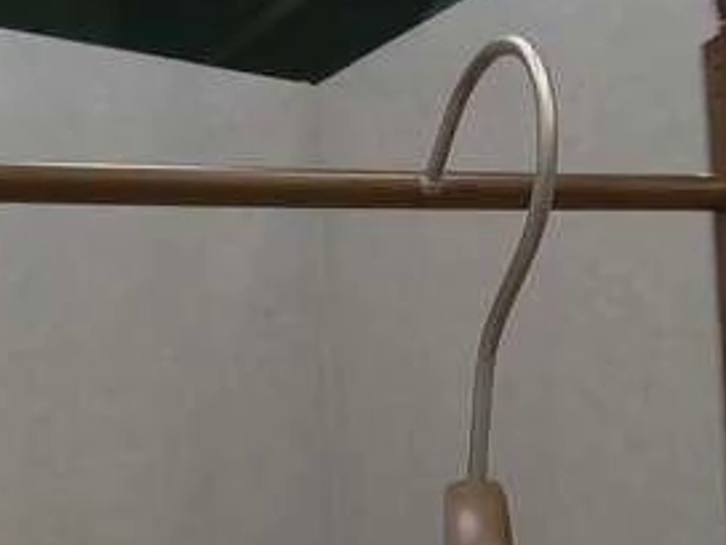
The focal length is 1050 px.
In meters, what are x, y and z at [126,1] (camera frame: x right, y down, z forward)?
(-1.372, -1.569, 6.519)

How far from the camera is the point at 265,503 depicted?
8.913 feet

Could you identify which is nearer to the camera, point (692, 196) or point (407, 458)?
point (692, 196)

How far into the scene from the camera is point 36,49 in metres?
2.52

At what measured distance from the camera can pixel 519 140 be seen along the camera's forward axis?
2211 mm

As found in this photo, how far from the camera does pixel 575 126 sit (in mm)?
2064

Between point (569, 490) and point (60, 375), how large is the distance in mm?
1226

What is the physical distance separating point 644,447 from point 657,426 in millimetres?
51

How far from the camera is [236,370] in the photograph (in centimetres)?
273.5

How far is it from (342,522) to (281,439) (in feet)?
0.90

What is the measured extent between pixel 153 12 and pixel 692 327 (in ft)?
17.75

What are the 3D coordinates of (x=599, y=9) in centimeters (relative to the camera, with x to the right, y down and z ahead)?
(45.5, -49.6, 205.6)

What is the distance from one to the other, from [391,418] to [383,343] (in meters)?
0.19

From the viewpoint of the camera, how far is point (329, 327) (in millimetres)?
2855

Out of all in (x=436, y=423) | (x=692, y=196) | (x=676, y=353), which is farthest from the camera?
(x=436, y=423)

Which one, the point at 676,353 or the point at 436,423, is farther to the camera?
the point at 436,423

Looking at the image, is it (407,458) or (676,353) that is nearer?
(676,353)

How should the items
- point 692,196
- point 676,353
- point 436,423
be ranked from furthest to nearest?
point 436,423, point 676,353, point 692,196

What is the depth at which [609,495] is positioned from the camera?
1935 mm

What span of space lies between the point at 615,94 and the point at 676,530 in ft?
2.68

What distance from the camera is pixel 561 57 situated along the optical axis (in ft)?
6.89

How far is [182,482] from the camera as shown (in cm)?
261.0

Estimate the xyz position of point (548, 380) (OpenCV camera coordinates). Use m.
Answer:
(0.381, 0.222, 2.108)
